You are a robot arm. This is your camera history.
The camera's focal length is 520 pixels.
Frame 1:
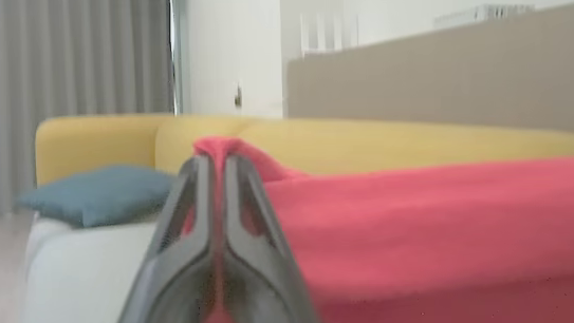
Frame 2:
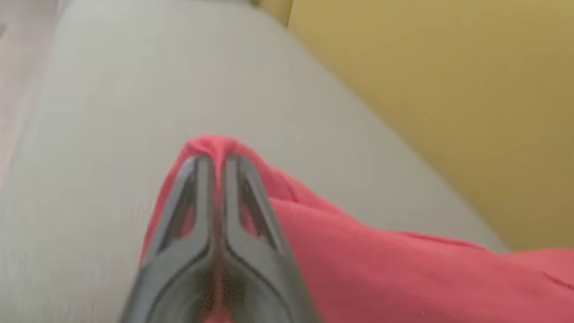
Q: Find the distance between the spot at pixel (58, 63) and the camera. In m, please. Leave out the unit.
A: 0.79
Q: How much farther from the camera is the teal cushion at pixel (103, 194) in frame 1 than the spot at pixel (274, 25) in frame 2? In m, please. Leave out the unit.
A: 0.39
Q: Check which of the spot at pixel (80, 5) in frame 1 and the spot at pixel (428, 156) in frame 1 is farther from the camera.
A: spot at pixel (80, 5) in frame 1
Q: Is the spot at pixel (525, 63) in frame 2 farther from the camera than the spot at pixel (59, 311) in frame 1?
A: No
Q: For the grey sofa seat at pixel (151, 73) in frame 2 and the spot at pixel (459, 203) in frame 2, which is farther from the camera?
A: grey sofa seat at pixel (151, 73) in frame 2
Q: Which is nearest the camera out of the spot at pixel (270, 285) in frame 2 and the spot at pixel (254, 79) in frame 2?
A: spot at pixel (270, 285) in frame 2
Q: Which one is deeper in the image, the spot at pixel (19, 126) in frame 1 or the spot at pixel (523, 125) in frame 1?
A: spot at pixel (19, 126) in frame 1
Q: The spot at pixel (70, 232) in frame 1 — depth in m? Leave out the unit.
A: 1.56
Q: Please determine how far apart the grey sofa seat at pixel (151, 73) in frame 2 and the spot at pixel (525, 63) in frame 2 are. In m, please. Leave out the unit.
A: 0.51
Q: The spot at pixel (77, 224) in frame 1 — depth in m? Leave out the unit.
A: 1.59
